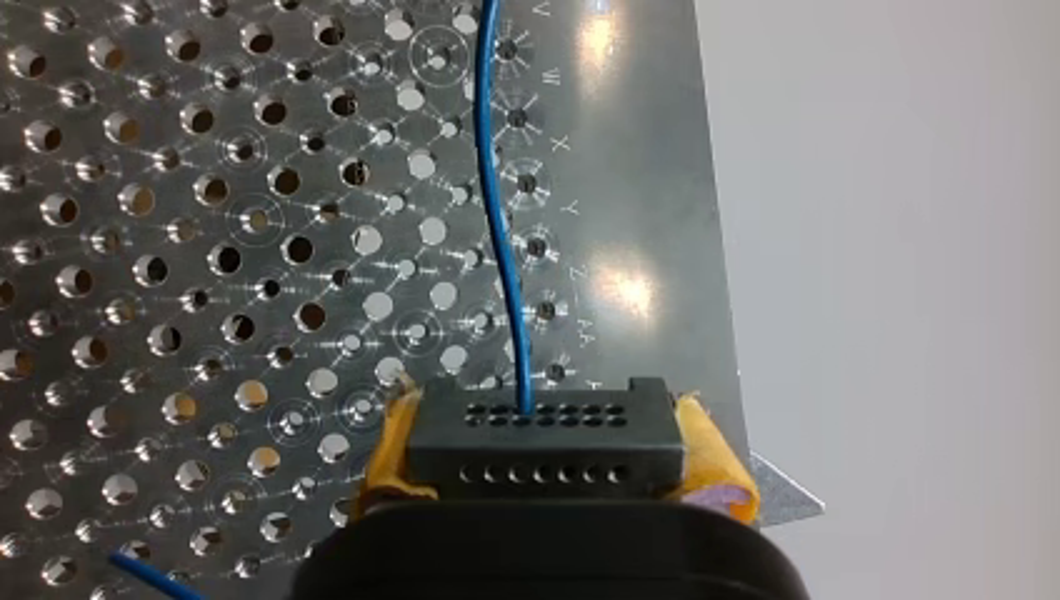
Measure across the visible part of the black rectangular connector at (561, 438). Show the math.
Actual size ≈ 3.8 cm
Edge pixels: (408, 440), (678, 437)
Size in pixels = √((678 - 408)² + (440 - 437)²) = 270 px
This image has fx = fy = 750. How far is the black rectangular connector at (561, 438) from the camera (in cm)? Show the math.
Depth = focal length × actual size / size in pixels = 750 × 3.8 / 270 = 10.6 cm
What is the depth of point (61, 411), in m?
0.211
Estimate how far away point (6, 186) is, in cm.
20.4
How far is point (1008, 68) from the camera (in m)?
0.273
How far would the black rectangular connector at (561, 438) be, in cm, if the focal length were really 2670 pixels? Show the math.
Depth = focal length × actual size / size in pixels = 2670 × 3.8 / 270 = 37.6 cm
